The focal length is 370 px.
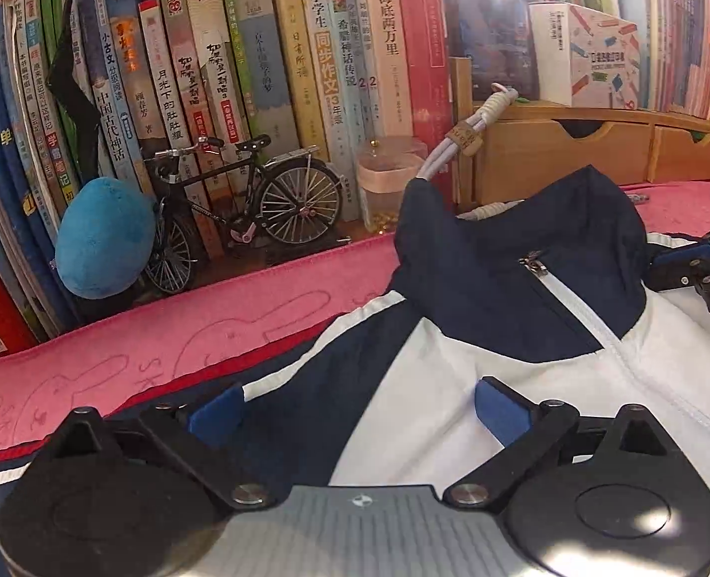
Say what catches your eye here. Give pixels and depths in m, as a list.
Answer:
- blue plush [103,235]: 0.179 m
- jar [388,181]: 0.246 m
- pink towel [163,350]: 0.199 m
- model bicycle [248,211]: 0.251 m

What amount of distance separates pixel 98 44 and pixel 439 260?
0.255 m

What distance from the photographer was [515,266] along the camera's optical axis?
0.686ft

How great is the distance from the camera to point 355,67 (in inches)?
9.32

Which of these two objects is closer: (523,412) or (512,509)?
(512,509)

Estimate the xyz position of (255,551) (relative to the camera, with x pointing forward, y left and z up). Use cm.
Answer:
(4.5, 1.6, -4.0)

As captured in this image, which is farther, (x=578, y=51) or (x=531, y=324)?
(x=578, y=51)

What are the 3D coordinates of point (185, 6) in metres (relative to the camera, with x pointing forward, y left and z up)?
(0.176, 0.114, 0.189)

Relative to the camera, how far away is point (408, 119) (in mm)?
258

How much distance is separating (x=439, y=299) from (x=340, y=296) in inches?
2.72

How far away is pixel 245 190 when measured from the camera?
0.248m

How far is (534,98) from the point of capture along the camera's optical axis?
0.268m

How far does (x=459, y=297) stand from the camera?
0.170 metres

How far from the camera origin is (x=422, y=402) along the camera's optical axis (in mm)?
140

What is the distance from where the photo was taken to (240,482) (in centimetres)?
6.3

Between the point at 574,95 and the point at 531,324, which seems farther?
the point at 574,95

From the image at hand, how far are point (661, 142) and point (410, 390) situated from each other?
15.57 inches

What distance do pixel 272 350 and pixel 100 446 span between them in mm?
125
